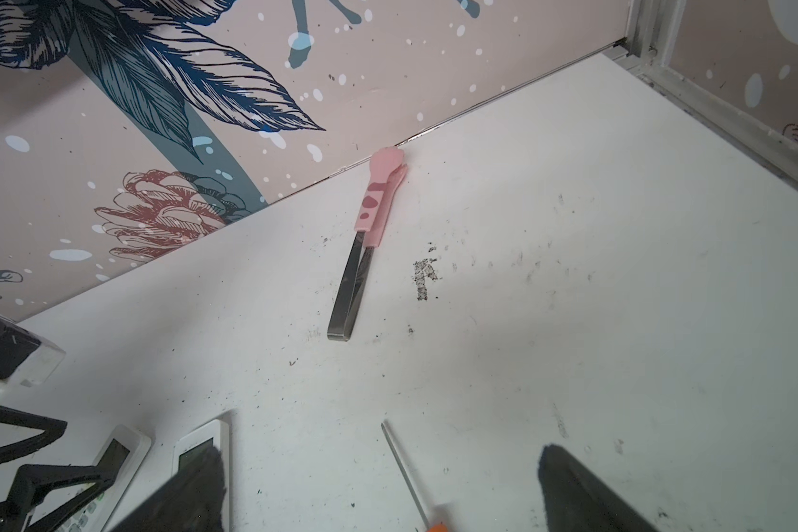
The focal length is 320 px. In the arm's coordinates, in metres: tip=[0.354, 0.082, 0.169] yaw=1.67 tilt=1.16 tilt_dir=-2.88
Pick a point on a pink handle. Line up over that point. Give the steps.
Pink handle: pixel (387, 168)
Going straight down, the gripper lands at: (465, 507)
Offset right in the image ≈ -0.035 m
Offset up in the image ≈ 0.315 m
Image right, in the arm's axes = (cos(yaw), sin(yaw)) = (cos(1.67), sin(1.67)) = (-0.099, 0.995)
Image up, in the arm's axes = (-sin(yaw), cos(yaw)) = (-0.995, -0.099)
Move = offset right × image right + offset up × image up = -0.035 × (-0.099, 0.995) + 0.315 × (-0.995, -0.099) = (-0.310, -0.066) m
Goal = tip + move = (0.354, 0.082) + (-0.310, -0.066) = (0.044, 0.016) m
Distance to move = √((-0.310)² + (-0.066)²) = 0.317 m
Lined up before the move (within 0.02 m)? 0.317 ≥ 0.02, so no
